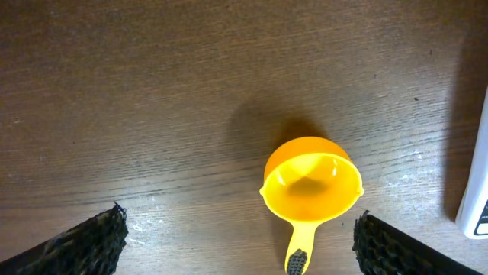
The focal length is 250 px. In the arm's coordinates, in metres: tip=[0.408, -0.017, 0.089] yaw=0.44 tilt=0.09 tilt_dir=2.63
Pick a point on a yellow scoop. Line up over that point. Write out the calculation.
Yellow scoop: pixel (310, 190)
Going straight down, the gripper lands at: (250, 133)
Offset right in the picture ≈ 0.048 m
Offset up in the picture ≈ -0.043 m
Picture right, in the arm's axes = (cos(yaw), sin(yaw)) = (cos(0.44), sin(0.44)) = (0.905, 0.426)
Picture up, in the arm's axes = (-sin(yaw), cos(yaw)) = (-0.426, 0.905)
Move = offset right × picture right + offset up × picture up = 0.048 × (0.905, 0.426) + (-0.043) × (-0.426, 0.905) = (0.062, -0.018) m
Target = tip + move = (0.408, -0.017) + (0.062, -0.018) = (0.470, -0.035) m
Distance to move = √(0.062² + (-0.018)²) = 0.065 m
Lined up before moving (within 0.02 m)? 0.065 ≥ 0.02, so no
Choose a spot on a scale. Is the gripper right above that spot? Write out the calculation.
Scale: pixel (471, 218)
Going straight down, the gripper lands at: (250, 133)
Offset right in the picture ≈ 0.171 m
Offset up in the picture ≈ -0.059 m
Picture right, in the arm's axes = (cos(yaw), sin(yaw)) = (cos(0.44), sin(0.44)) = (0.905, 0.426)
Picture up, in the arm's axes = (-sin(yaw), cos(yaw)) = (-0.426, 0.905)
Move = offset right × picture right + offset up × picture up = 0.171 × (0.905, 0.426) + (-0.059) × (-0.426, 0.905) = (0.180, 0.019) m
Target = tip + move = (0.408, -0.017) + (0.180, 0.019) = (0.588, 0.002) m
Distance to move = √(0.180² + 0.019²) = 0.181 m
Lined up (within 0.02 m)? 0.181 ≥ 0.02, so no
